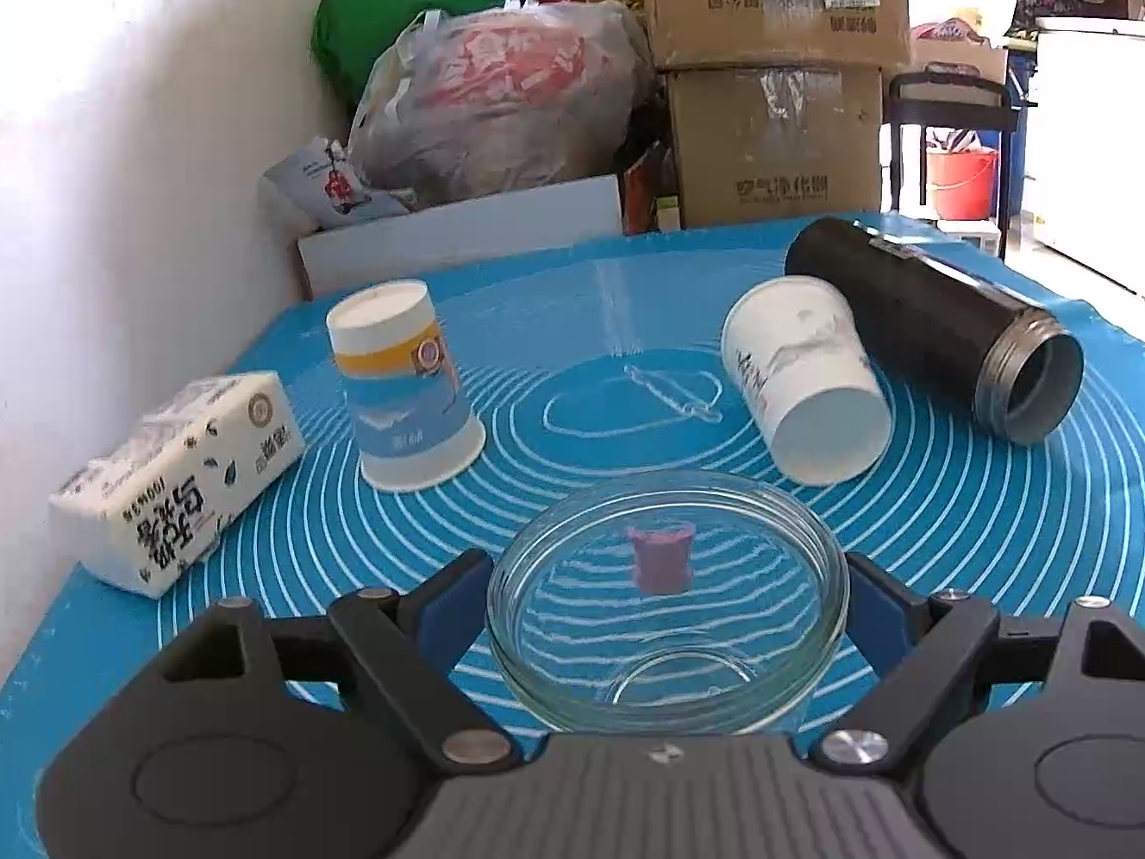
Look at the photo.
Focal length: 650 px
Would shoving the black thermos flask rightward bring it closer to the middle of the picture?
no
If the black thermos flask were pushed sideways until it fit snugly against the blue-banded paper cup at pixel 416,428, which way would it travel in the photo, right or left?
left
If something is placed just right of the white paper cup at pixel 789,342 in the picture, is it on the side of the white paper cup at pixel 789,342 that faces the blue-banded paper cup at pixel 416,428?
no
Is the white paper cup at pixel 789,342's pixel x-coordinate less than half the image width?
no
